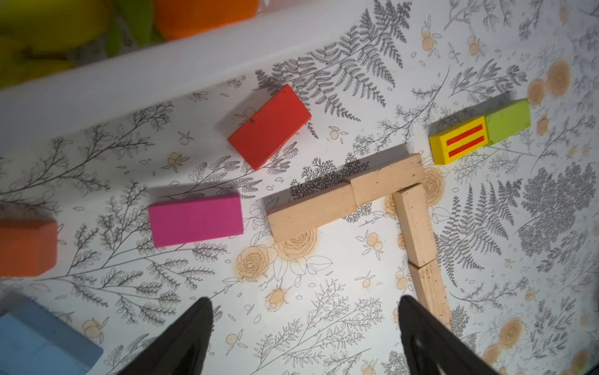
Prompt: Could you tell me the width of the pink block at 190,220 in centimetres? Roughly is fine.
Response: It's about 3 cm across.

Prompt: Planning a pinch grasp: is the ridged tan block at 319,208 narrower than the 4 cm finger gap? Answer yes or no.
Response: Yes

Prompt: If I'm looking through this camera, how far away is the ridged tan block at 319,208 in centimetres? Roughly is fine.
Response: Somewhere near 17 cm.

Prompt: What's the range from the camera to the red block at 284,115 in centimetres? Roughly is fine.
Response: Estimated at 16 cm.

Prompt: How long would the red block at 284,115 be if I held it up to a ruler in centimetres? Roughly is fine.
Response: Best guess, 6 cm.

